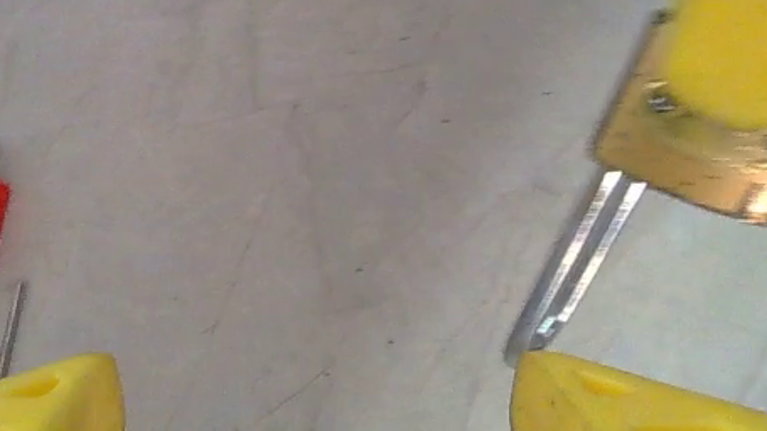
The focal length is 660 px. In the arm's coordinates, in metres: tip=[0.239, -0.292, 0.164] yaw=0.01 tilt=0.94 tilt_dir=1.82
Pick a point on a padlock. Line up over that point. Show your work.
Padlock: at (717, 155)
Spot straight below the gripper: (452, 429)
Gap right in the picture ≈ 0.061 m
Gap up in the picture ≈ 0.033 m
Picture right, in the arm's axes = (cos(yaw), sin(yaw)) = (cos(0.01), sin(0.01)) = (1.000, 0.010)
Picture up, in the arm's axes = (-sin(yaw), cos(yaw)) = (-0.010, 1.000)
Move = gap right · picture right + gap up · picture up = 0.061 · (1.000, 0.010) + 0.033 · (-0.010, 1.000) = (0.061, 0.034) m
Target = tip + move = (0.239, -0.292) + (0.061, 0.034) = (0.300, -0.258) m
Length of the move = √(0.061² + 0.034²) = 0.070 m
Lined up before moving (within 0.02 m)? 0.070 ≥ 0.02, so no
